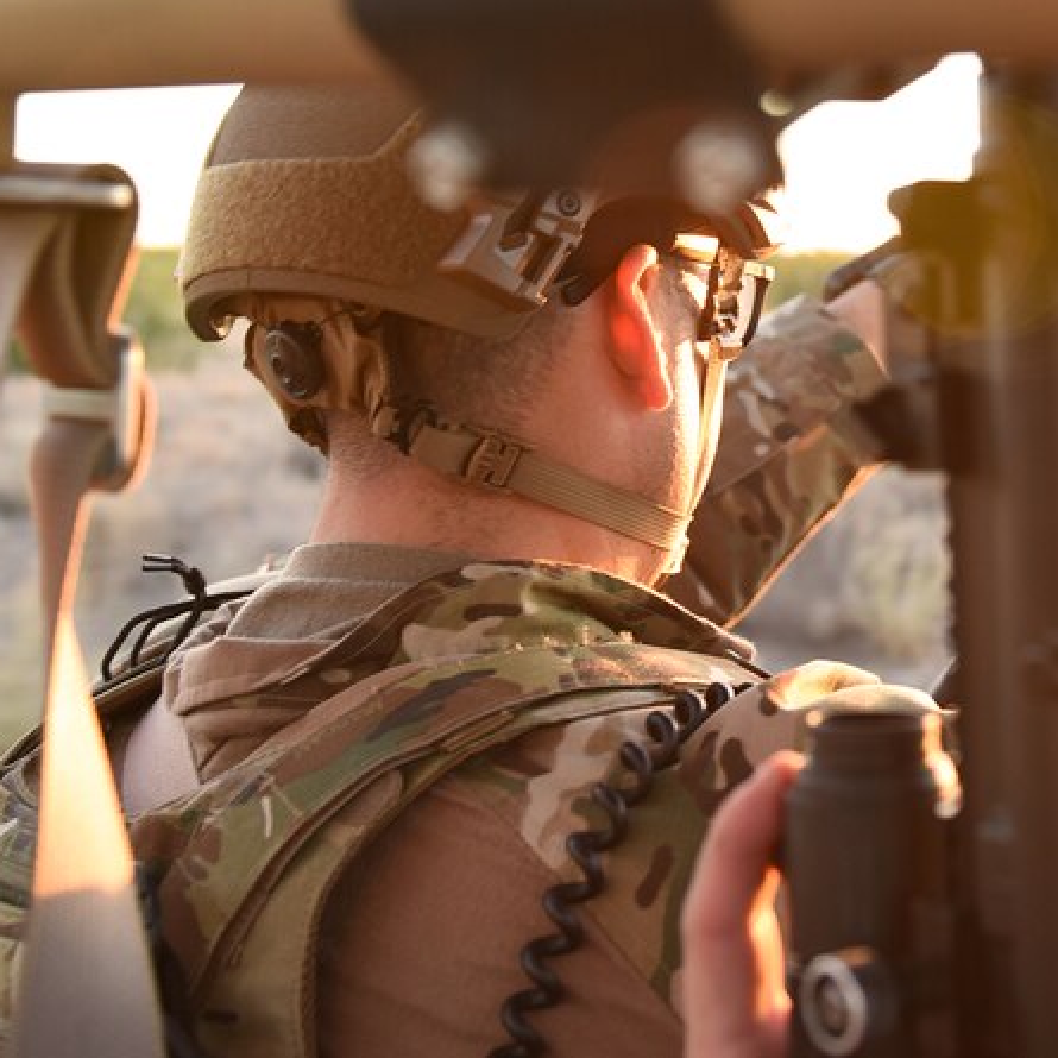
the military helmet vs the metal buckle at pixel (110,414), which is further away The military helmet, by depth.
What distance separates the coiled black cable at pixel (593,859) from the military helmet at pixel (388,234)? Somewhere around 0.34m.
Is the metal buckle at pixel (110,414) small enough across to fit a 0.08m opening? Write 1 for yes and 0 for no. 1
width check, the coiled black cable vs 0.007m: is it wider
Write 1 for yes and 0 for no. 1
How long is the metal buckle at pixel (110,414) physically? About 0.06m, I think.
